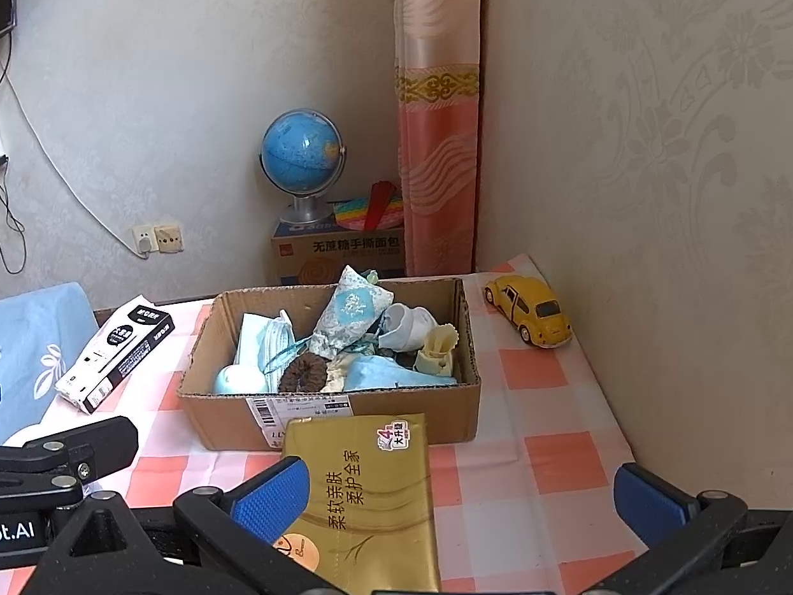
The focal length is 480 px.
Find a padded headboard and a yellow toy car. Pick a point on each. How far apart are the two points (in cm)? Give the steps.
Padded headboard: at (765, 235), depth ≈ 20.3 cm
Yellow toy car: at (531, 309), depth ≈ 45.4 cm
Gap across the image ≈ 9.1 cm
Depth gap = 45.4 − 20.3 = 25.1 cm
Total distance = √(gap across the image² + depth gap²) = √(9.1² + 25.1²) = 26.7 cm
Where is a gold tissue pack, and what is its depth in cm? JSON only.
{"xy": [369, 502], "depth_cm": 25.5}
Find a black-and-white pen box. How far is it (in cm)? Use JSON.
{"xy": [114, 354], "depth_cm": 41.3}
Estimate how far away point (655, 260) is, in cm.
31.8
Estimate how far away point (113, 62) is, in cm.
84.6
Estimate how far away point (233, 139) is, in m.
1.087
